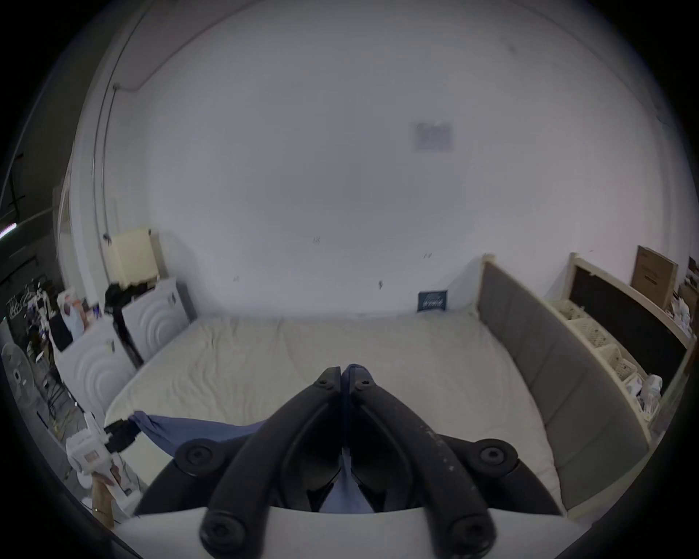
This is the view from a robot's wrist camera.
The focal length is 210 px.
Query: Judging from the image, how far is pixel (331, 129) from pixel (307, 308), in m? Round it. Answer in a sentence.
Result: I get 1.07 meters.
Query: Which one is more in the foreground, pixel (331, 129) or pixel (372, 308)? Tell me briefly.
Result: Should be pixel (331, 129).
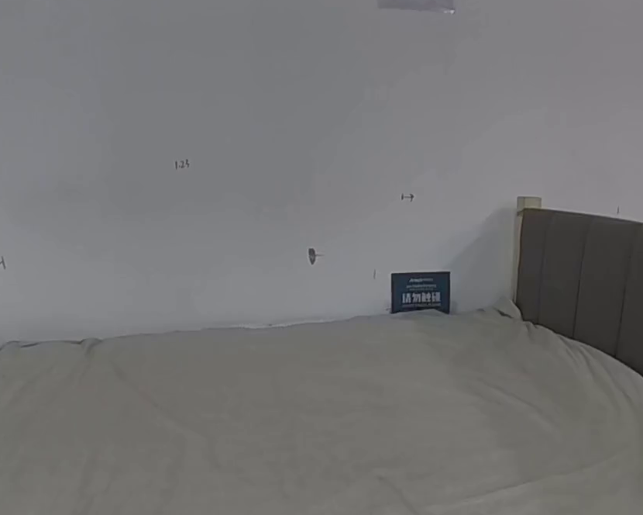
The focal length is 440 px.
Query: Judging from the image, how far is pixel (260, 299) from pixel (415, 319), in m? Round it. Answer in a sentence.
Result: I get 0.43 meters.
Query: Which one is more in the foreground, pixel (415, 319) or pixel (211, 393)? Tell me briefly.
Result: Should be pixel (211, 393).
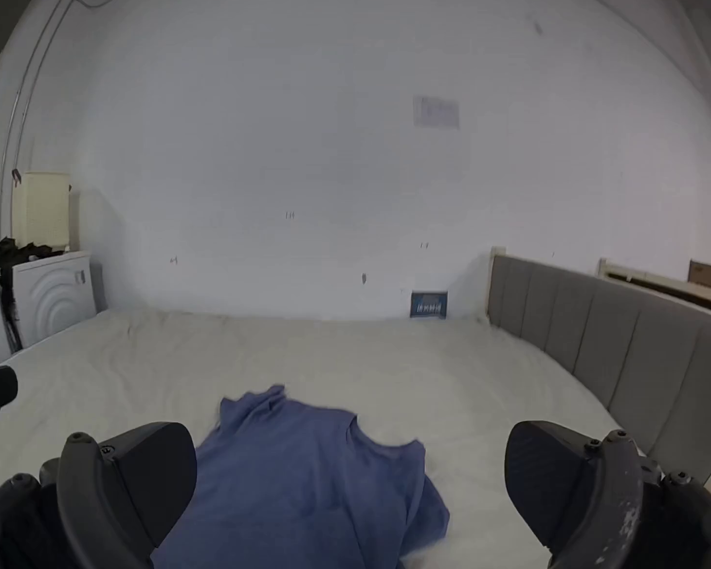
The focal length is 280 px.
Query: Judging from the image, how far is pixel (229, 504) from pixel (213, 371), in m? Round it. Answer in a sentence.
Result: I get 0.45 meters.
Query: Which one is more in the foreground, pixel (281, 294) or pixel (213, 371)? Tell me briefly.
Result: Should be pixel (213, 371).
